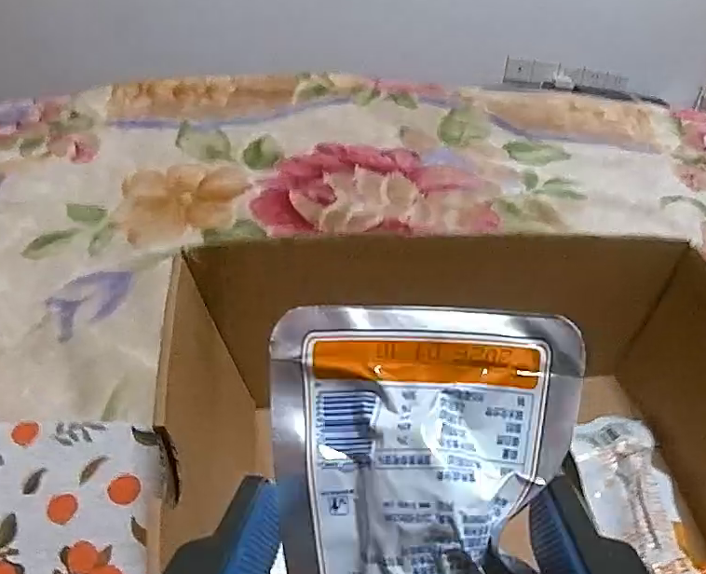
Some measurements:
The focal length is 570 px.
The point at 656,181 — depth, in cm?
Around 71.3 cm.
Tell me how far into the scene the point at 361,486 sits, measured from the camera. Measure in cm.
Around 11.0 cm.
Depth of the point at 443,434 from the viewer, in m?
Around 0.111 m.
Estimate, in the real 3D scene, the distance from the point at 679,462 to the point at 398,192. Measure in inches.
Around 16.5 in.
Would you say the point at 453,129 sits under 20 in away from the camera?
No.
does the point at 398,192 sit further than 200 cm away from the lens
No.
